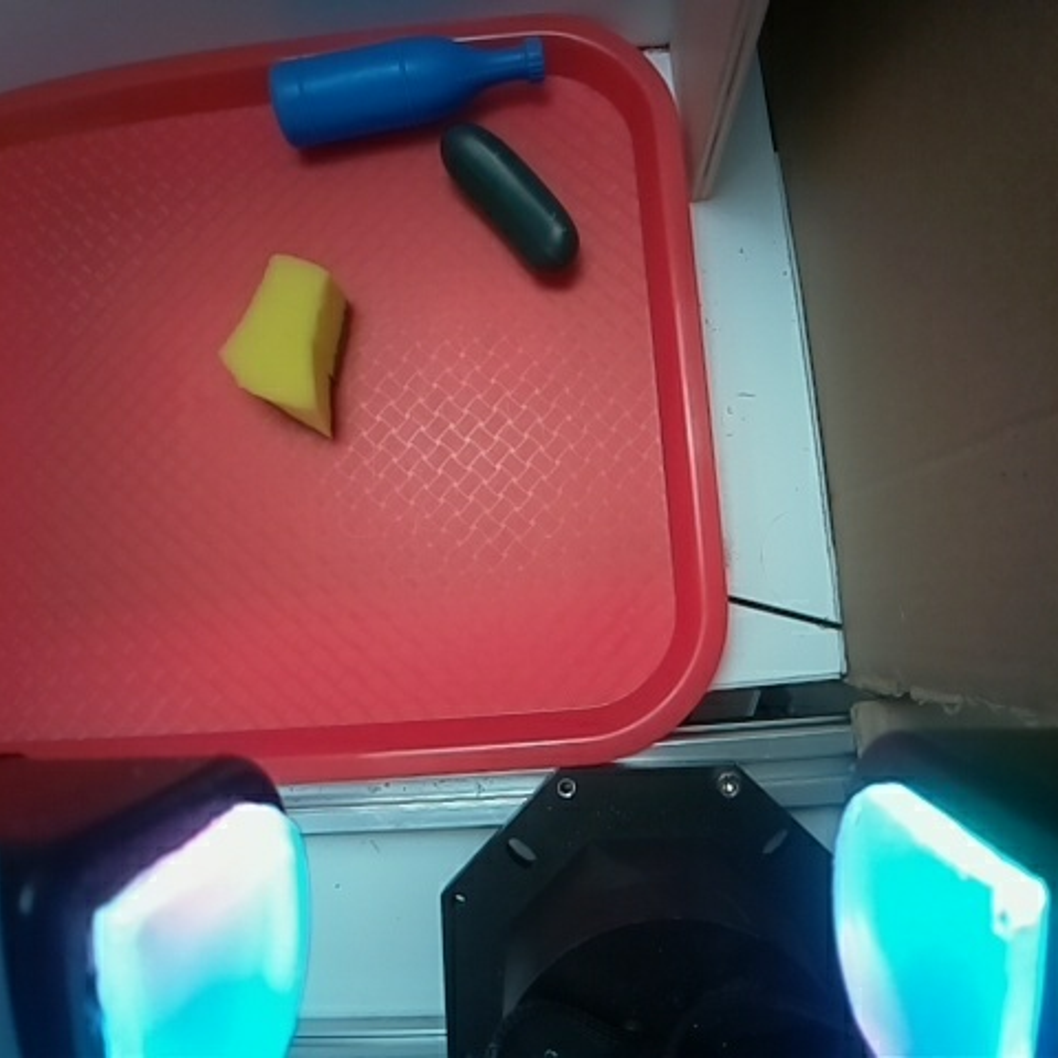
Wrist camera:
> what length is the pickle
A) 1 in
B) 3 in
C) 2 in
B
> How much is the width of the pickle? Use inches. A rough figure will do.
1 in
